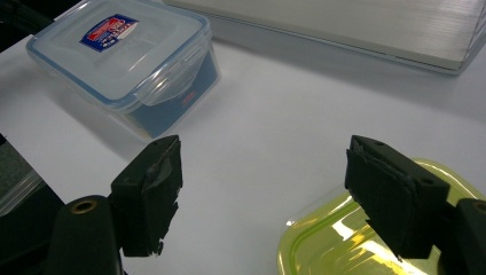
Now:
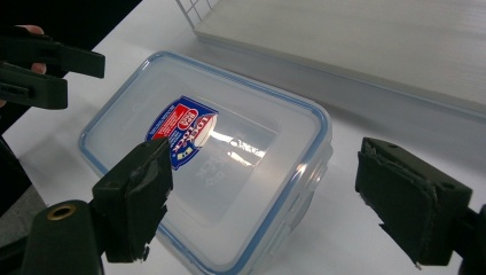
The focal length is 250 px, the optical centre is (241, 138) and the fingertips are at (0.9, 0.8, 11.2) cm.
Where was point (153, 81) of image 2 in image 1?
[96, 8]
